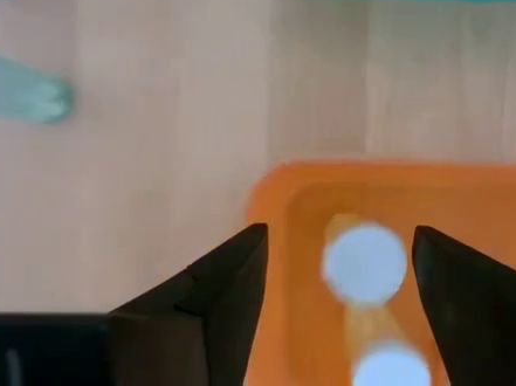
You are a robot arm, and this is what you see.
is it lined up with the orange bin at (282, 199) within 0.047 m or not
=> yes
